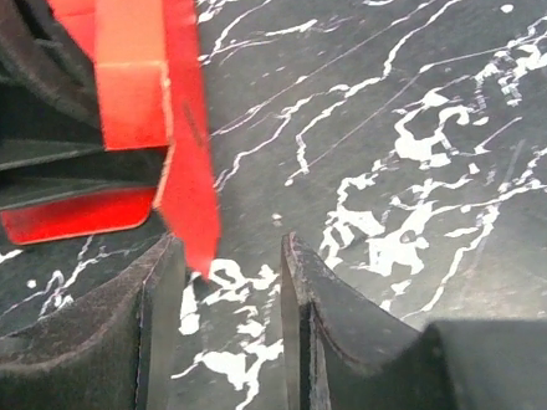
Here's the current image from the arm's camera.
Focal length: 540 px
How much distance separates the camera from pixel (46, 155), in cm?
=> about 19.5 cm
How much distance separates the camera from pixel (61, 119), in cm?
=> about 19.1 cm
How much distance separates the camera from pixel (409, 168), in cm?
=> about 24.8 cm
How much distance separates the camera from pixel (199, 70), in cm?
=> about 26.0 cm
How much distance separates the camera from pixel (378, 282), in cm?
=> about 22.7 cm
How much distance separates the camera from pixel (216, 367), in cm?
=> about 21.6 cm
